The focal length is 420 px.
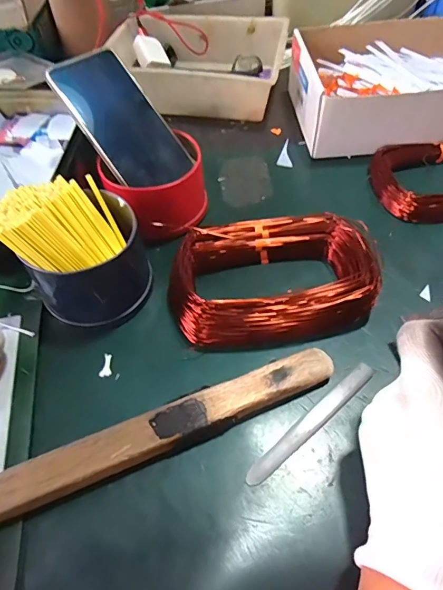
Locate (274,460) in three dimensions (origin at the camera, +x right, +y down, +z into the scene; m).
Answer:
(0.038, 0.119, 0.300)

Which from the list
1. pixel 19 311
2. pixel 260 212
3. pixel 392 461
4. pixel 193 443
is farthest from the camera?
pixel 260 212

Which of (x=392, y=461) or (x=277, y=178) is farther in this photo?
(x=277, y=178)

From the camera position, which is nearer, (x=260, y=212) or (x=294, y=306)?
(x=294, y=306)

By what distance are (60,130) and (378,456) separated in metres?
0.467

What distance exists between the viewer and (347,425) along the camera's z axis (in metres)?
0.318

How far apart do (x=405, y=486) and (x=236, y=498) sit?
11.3 centimetres

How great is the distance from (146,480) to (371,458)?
153mm

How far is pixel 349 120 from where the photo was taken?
0.464 m

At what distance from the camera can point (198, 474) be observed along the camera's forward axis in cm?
29.6

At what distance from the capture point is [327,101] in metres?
0.444

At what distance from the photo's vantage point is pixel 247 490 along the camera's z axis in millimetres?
289

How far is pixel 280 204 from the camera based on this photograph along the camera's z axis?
18.23 inches

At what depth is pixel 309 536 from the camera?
0.893ft

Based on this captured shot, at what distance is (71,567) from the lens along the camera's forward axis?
10.37 inches

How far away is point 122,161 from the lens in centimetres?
40.8

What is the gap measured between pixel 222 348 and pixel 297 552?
0.157 meters

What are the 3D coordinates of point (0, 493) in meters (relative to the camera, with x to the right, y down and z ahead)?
(-0.143, 0.128, 0.270)

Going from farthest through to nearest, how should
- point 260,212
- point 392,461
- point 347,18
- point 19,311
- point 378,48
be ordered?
point 347,18
point 378,48
point 260,212
point 19,311
point 392,461

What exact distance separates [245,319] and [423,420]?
0.163 metres

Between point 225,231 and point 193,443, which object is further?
point 225,231

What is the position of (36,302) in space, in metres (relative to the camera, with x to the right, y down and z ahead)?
(-0.172, 0.007, 0.388)

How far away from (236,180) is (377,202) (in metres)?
0.161
